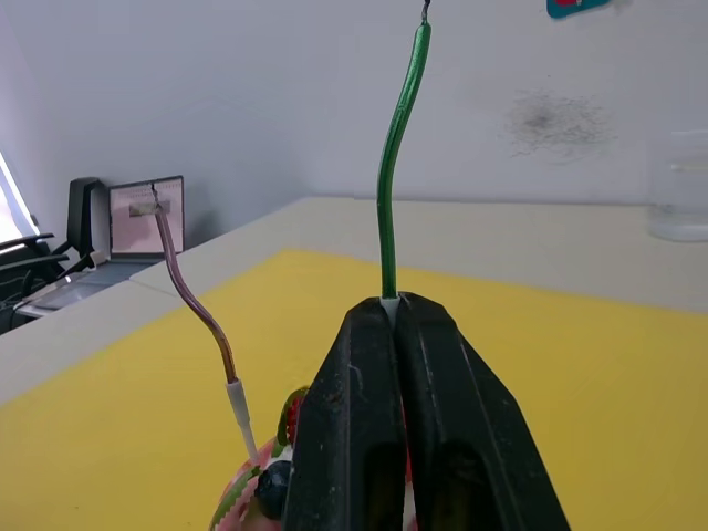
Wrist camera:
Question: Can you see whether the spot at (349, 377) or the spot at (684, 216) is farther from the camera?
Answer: the spot at (684, 216)

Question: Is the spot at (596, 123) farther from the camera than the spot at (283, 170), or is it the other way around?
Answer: the spot at (283, 170)

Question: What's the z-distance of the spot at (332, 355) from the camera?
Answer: 76mm

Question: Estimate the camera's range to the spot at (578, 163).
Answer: 537mm

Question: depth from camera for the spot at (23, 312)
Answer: 1036mm

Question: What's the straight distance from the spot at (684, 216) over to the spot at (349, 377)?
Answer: 470mm

